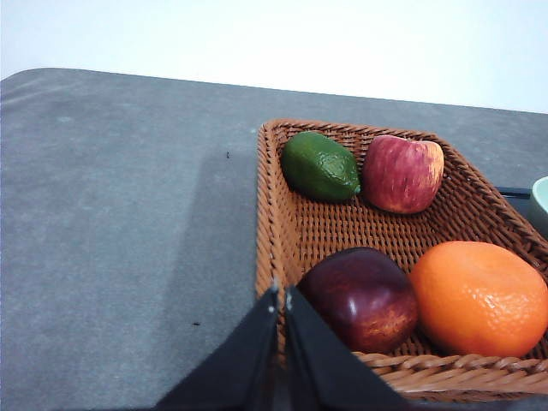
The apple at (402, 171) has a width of 6.9 centimetres.
